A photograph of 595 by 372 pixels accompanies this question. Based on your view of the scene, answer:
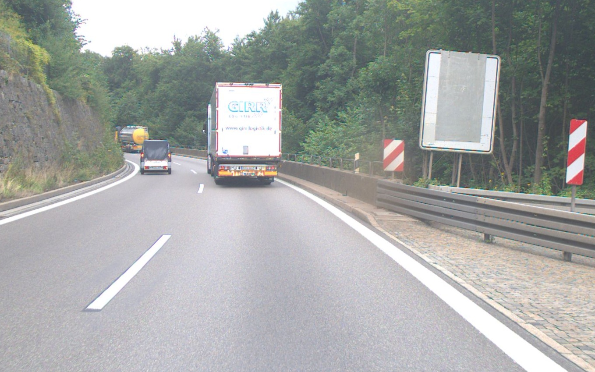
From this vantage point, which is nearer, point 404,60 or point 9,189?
point 9,189

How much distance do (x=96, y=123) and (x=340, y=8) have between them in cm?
2616

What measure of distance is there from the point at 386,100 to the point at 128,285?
91.5 ft

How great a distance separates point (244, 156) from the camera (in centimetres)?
2677

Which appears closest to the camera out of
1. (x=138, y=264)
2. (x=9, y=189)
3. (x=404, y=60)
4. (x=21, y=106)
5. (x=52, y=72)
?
(x=138, y=264)

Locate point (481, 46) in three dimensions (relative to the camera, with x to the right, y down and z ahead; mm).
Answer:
(7554, -5450, 28742)

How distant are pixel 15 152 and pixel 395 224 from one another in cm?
1332

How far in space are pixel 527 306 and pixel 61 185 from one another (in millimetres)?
21029

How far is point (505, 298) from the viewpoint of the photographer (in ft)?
25.2

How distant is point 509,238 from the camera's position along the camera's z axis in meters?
12.5

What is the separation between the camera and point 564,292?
854 centimetres

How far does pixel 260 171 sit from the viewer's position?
2714 centimetres

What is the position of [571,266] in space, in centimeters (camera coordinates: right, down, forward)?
(419, 117, 1085)

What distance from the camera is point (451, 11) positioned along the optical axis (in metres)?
25.2

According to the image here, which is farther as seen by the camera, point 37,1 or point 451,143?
point 37,1

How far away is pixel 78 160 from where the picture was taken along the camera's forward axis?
3286 centimetres

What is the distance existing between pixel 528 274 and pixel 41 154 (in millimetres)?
20568

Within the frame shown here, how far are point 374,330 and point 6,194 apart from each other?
15569mm

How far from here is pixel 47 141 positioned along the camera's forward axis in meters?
27.3

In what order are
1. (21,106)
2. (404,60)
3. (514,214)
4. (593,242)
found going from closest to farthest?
(593,242), (514,214), (21,106), (404,60)

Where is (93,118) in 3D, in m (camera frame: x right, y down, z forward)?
(-12.09, -3.79, 41.81)

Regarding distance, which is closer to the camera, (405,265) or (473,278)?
(473,278)

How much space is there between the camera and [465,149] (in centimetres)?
1890
